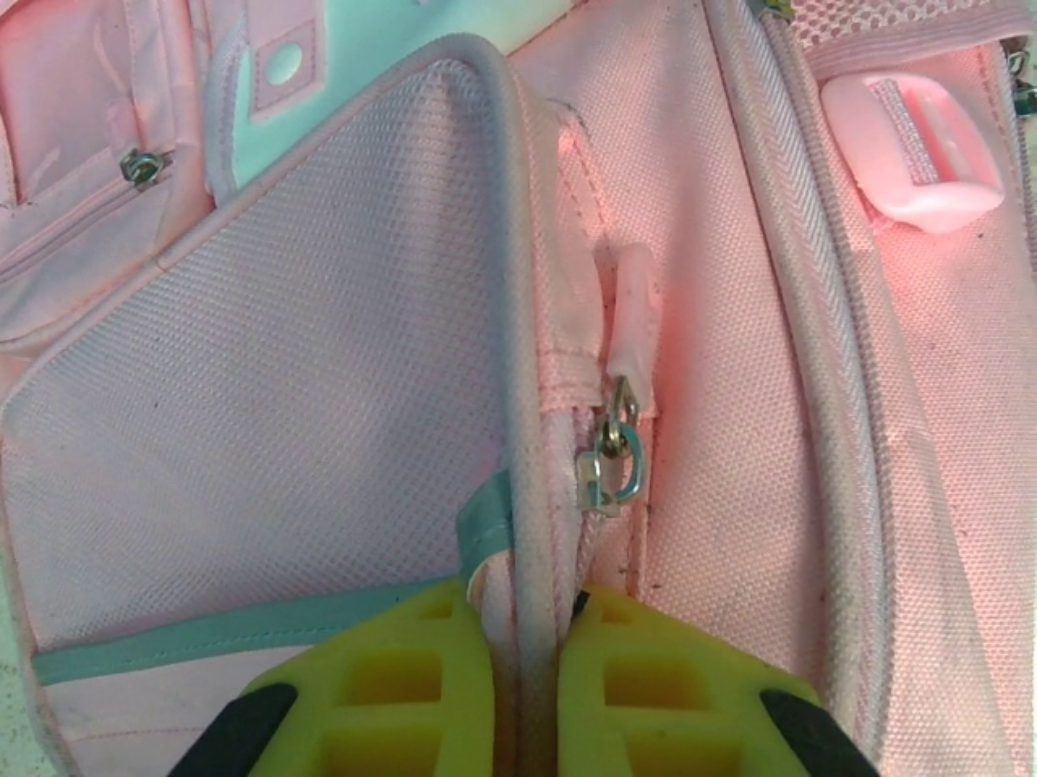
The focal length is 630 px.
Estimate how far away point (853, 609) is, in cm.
9.6
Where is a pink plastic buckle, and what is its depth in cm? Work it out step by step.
Pixel: (919, 161)
Endpoints: (876, 73), (954, 229)
Apparent span = √((954 - 876)² + (229 - 73)²) = 174 px
Real span ≈ 3.5 cm
Depth = focal length × real span / apparent span = 630 × 3.5 / 174 = 12.7 cm
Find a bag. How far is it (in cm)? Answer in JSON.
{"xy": [592, 279], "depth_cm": 10.2}
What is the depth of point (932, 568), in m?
0.10
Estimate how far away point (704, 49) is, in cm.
11.8
